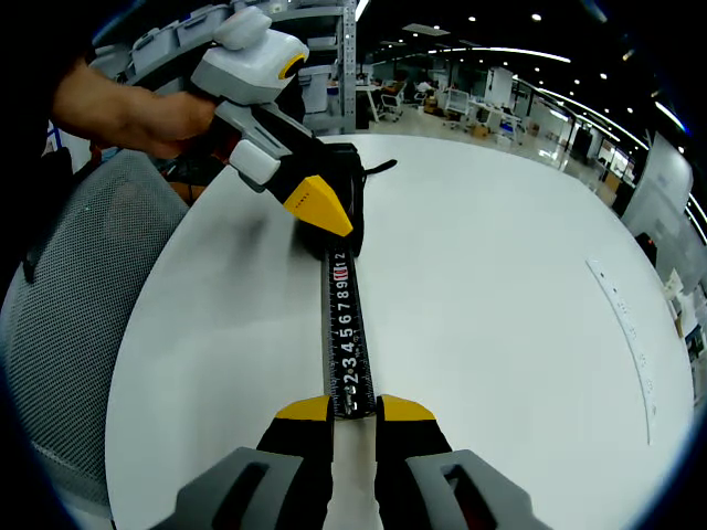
**camera distance: the surface at (x=521, y=307) less than the surface at (x=287, y=356)?**
nope

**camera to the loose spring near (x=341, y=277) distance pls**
not in this picture

